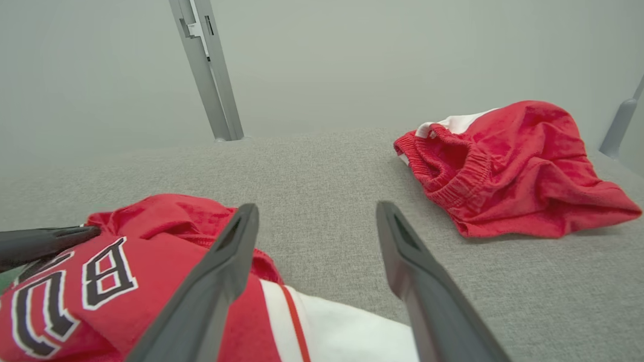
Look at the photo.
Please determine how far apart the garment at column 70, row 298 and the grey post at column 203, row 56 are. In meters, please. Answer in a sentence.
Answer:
The straight-line distance between the garment at column 70, row 298 and the grey post at column 203, row 56 is 0.59 m.
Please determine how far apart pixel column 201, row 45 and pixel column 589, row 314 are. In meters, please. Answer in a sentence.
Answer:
The straight-line distance between pixel column 201, row 45 and pixel column 589, row 314 is 0.69 m.
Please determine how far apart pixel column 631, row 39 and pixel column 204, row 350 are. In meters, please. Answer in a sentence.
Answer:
The straight-line distance between pixel column 631, row 39 and pixel column 204, row 350 is 0.94 m.
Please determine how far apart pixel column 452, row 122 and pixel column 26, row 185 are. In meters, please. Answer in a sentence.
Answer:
The straight-line distance between pixel column 452, row 122 and pixel column 26, row 185 is 0.51 m.
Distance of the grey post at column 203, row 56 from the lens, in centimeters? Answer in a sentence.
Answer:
The grey post at column 203, row 56 is at a depth of 62 cm.
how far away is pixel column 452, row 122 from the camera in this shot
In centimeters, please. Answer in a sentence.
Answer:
Measured from the camera, pixel column 452, row 122 is 31 cm away.
